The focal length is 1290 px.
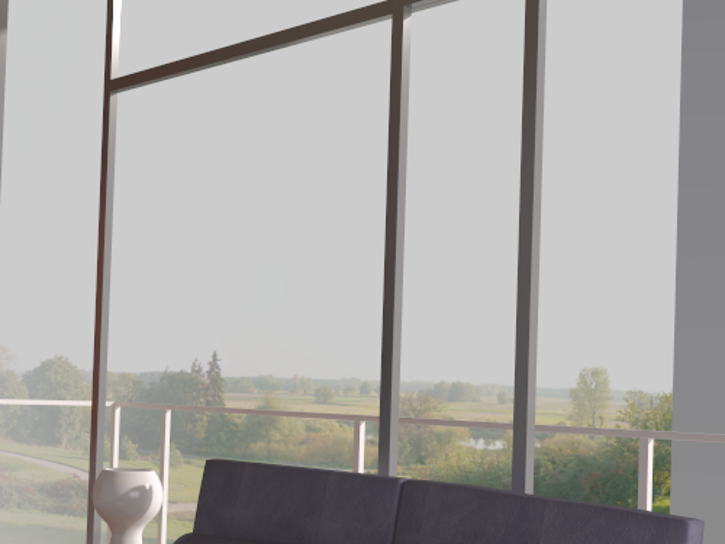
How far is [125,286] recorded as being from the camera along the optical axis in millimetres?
22705

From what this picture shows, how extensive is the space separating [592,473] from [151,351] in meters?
8.16

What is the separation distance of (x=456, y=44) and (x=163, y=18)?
17.3 feet

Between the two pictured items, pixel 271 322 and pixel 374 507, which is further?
pixel 271 322

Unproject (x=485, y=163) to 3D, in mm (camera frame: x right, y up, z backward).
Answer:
(2193, 1940, -23395)

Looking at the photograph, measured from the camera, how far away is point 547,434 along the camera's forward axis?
2305 cm

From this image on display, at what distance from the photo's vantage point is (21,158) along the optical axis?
22.8 meters

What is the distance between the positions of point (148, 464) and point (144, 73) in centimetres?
1806

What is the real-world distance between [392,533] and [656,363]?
20732mm

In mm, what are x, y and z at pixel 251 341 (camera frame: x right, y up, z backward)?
(-1974, -1241, -22787)

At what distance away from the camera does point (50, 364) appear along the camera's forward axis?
885 inches

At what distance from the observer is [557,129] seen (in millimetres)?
23558

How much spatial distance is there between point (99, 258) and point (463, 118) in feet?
61.1

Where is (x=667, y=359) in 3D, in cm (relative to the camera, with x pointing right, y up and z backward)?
(548, -158, -2334)

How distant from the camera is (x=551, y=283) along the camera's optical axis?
76.4ft

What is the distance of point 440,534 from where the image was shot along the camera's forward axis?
315 centimetres

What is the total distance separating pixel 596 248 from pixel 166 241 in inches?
304

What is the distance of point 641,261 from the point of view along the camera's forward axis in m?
23.5

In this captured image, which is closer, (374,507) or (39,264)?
(374,507)

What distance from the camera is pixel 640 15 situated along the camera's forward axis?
939 inches

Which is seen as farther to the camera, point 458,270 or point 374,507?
point 458,270
